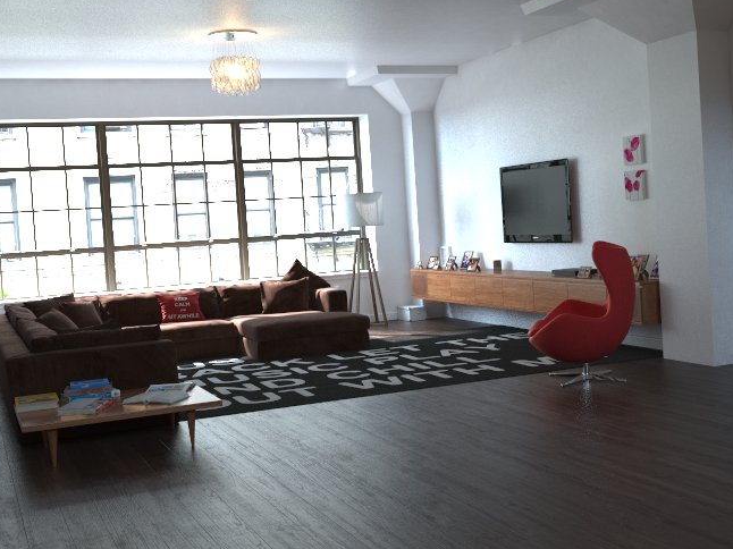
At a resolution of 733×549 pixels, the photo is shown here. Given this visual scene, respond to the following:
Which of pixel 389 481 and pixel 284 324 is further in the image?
pixel 284 324

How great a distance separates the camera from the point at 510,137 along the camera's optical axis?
10658 millimetres

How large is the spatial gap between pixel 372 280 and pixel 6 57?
481cm

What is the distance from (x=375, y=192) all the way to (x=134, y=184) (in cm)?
277

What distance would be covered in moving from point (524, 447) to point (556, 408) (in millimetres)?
1027

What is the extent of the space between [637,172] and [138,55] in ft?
15.9

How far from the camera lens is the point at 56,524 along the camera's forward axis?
15.1ft

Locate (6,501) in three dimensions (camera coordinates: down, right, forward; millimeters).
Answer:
(1116, -1768, 5070)

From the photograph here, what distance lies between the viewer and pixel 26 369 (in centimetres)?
640

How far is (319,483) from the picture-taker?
498 centimetres

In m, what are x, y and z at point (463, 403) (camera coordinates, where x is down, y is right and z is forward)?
(0.87, 0.65, 6.78)

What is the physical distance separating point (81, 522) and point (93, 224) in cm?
732

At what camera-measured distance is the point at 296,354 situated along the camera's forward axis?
31.5 ft

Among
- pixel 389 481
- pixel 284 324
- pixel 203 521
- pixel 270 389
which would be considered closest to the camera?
pixel 203 521

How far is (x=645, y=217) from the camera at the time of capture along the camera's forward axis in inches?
340

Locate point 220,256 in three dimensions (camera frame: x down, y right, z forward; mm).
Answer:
(-213, -1737, 12101)

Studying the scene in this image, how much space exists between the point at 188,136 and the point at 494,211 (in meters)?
3.72

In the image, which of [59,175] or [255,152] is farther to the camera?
[255,152]

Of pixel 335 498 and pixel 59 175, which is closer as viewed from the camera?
pixel 335 498

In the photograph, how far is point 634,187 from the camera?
8688 millimetres

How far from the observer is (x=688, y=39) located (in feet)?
24.6

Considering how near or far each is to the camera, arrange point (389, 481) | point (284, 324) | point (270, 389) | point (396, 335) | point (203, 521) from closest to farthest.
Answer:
point (203, 521)
point (389, 481)
point (270, 389)
point (284, 324)
point (396, 335)

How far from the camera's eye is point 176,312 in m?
10.3
